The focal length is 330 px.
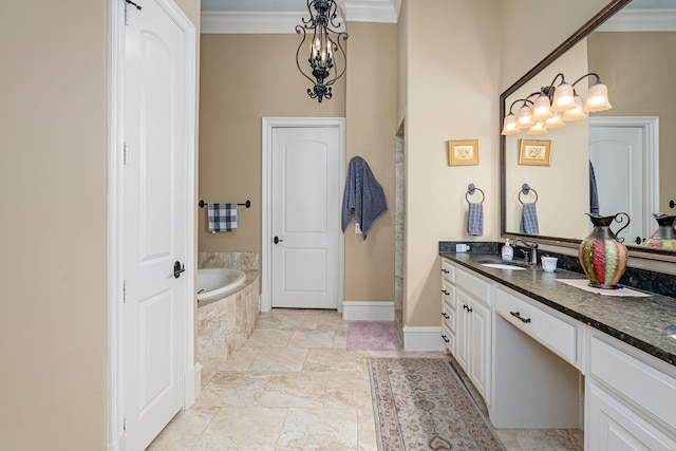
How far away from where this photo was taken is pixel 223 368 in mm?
2510

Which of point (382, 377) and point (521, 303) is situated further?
point (382, 377)

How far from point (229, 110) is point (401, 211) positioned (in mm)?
2385

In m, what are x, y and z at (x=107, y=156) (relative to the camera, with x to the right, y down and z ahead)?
(-0.94, -0.28, 1.33)

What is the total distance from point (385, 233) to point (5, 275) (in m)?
3.19

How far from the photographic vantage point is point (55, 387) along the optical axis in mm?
1096

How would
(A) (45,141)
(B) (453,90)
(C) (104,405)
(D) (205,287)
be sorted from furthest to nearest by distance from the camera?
1. (D) (205,287)
2. (B) (453,90)
3. (C) (104,405)
4. (A) (45,141)

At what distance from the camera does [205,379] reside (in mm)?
2318

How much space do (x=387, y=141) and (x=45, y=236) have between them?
3.23 metres

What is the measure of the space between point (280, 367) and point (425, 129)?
2274mm

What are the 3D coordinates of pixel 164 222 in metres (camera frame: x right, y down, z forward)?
(-0.92, -0.02, 1.74)

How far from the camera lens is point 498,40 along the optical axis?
2.79 metres

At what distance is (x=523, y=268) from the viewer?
6.76 ft

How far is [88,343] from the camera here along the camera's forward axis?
1244mm

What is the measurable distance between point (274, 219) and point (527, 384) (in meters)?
3.04

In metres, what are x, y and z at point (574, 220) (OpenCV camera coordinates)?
(1.38, -0.03, 1.91)

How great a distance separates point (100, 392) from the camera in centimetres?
131

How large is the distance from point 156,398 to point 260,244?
2.36 metres

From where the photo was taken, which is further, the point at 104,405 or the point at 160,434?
the point at 160,434

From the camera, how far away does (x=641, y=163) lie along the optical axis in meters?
1.48

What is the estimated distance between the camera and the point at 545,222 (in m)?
2.21

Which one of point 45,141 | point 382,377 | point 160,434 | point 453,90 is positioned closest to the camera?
point 45,141

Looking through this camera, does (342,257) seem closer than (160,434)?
No
